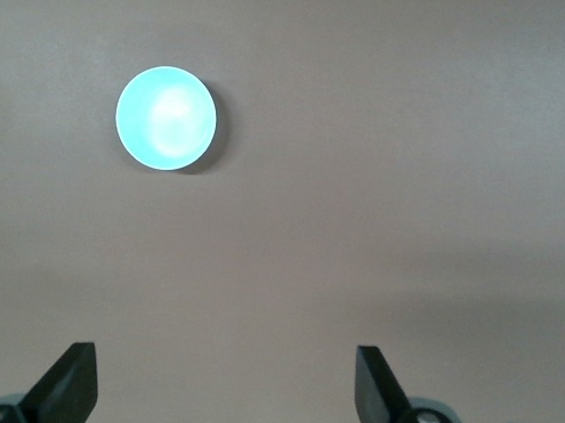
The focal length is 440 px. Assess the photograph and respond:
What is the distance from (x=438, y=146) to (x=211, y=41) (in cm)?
30.8

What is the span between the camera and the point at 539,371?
0.584 m

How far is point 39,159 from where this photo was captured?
0.562m

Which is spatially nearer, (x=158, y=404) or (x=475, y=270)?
(x=475, y=270)

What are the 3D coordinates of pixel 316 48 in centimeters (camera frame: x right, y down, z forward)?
(4.1, -19.9, 53.4)

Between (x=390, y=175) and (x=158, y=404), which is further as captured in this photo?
(x=158, y=404)

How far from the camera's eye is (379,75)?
537 millimetres

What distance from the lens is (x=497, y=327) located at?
0.578 meters

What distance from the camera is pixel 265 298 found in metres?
0.581

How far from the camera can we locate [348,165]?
0.553 metres

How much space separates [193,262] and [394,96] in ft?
1.080

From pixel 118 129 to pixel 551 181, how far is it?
20.77 inches

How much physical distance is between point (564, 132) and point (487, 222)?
139mm

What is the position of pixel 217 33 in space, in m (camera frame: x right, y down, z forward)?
(-0.081, -0.221, 0.534)

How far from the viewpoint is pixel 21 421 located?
0.107 metres

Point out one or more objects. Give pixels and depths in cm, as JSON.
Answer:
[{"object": "blue bowl", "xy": [166, 116], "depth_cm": 54.5}]

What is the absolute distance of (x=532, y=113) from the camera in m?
0.539
